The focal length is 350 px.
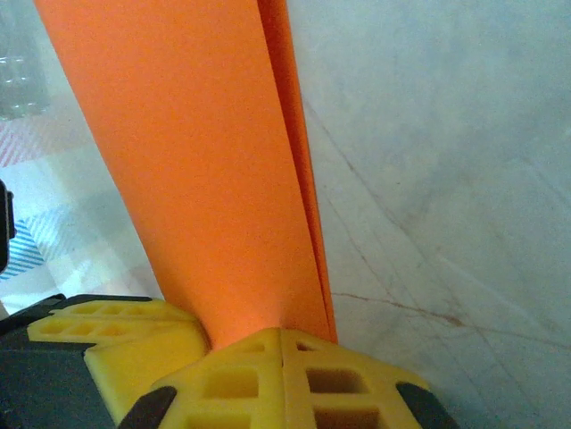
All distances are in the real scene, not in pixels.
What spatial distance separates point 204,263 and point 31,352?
64 mm

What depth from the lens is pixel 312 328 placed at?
7.7 cm

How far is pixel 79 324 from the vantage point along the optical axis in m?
0.13

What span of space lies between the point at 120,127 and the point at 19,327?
9.0 centimetres

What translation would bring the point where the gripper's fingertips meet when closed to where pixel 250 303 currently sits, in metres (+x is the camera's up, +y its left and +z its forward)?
(0.012, 0.010, 0.001)

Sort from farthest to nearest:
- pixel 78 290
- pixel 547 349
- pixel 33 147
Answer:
1. pixel 78 290
2. pixel 33 147
3. pixel 547 349

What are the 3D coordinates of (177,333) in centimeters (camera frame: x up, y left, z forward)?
(-4.2, 3.7, 12.3)

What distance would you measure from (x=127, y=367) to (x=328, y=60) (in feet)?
0.36

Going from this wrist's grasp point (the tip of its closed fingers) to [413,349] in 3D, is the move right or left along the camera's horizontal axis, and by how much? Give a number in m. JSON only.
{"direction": "right", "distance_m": 0.020}

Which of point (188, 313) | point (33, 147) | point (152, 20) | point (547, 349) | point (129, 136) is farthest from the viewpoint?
point (33, 147)

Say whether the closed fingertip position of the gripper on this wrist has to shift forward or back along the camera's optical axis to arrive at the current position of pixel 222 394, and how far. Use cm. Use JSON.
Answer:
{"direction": "back", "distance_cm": 2.2}

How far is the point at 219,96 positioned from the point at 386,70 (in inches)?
1.30

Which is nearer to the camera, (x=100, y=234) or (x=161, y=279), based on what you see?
(x=161, y=279)

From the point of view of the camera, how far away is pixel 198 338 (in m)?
0.13

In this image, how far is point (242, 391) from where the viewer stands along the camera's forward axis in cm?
7.2

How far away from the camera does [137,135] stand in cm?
9.4

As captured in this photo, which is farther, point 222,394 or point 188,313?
point 188,313

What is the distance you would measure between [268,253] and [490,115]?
1.97 inches

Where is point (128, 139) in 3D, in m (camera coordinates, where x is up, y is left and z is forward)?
(0.021, 0.043, 0.099)

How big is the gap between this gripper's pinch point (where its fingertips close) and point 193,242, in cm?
3.9

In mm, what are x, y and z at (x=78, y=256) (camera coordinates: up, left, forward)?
(-30, 153, 263)

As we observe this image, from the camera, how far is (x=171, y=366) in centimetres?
12.0

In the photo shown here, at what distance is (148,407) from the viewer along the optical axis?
0.06m

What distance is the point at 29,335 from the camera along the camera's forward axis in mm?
122

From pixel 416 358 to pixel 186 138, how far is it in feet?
0.20

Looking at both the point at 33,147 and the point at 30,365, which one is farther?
the point at 33,147

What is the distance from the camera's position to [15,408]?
11.3 cm
